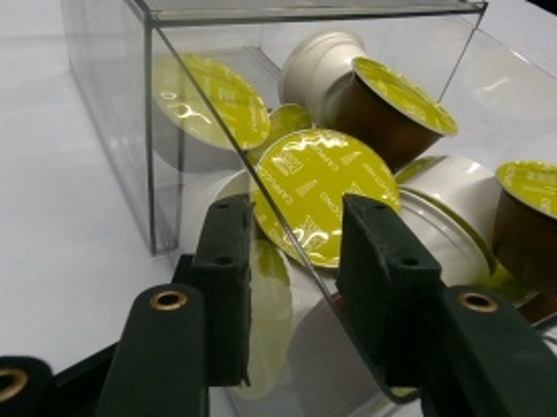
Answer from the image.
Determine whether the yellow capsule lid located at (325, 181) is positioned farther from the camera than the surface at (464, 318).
yes
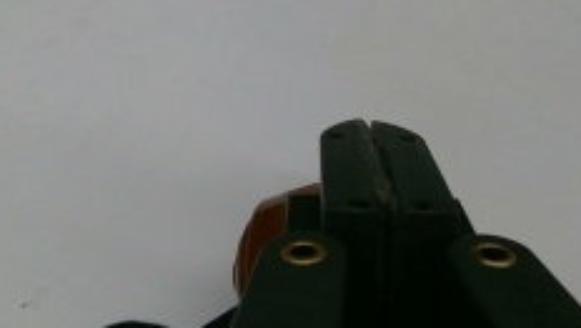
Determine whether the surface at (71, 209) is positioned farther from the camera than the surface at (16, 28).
no
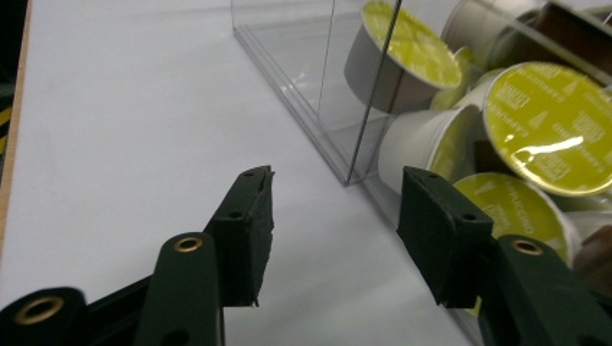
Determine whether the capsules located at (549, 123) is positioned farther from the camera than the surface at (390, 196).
no
